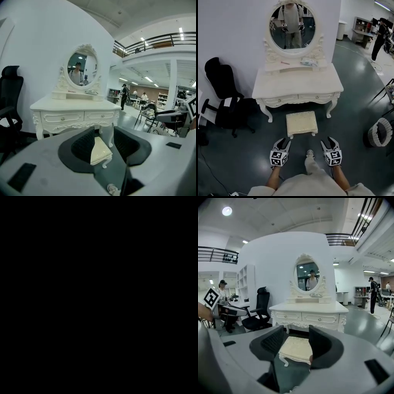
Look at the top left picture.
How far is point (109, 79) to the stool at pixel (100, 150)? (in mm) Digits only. 4122
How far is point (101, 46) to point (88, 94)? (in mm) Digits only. 835
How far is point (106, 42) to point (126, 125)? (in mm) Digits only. 2126
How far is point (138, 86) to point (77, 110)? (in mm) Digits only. 6527
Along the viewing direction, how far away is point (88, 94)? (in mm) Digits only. 848
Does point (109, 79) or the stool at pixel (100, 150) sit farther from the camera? point (109, 79)
